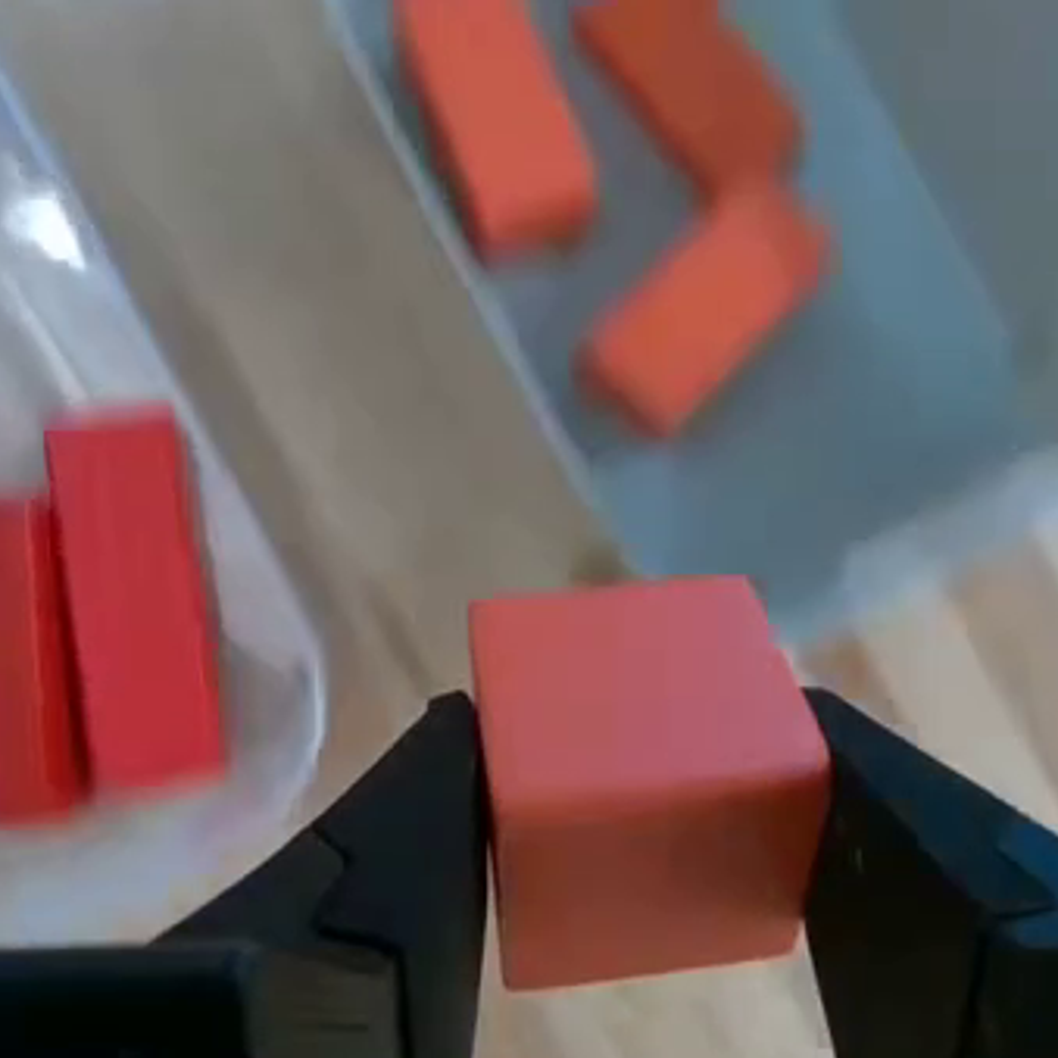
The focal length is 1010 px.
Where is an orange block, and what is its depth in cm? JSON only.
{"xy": [653, 744], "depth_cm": 8.9}
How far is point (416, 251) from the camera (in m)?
0.265
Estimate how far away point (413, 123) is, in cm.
26.6
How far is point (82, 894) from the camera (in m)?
0.249
